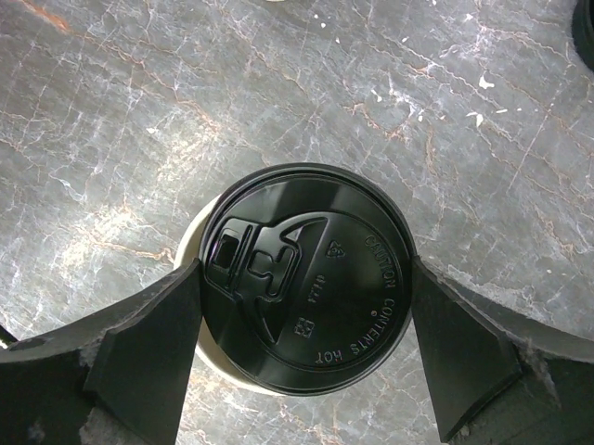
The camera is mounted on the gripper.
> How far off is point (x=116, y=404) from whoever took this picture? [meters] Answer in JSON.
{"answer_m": 0.080}
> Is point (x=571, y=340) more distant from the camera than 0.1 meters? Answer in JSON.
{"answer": false}
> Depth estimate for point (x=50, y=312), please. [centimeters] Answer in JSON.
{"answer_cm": 27.0}
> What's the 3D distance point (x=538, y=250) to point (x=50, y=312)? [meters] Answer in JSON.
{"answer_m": 0.342}
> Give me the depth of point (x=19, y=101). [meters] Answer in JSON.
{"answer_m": 0.259}
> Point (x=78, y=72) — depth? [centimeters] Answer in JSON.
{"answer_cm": 25.9}
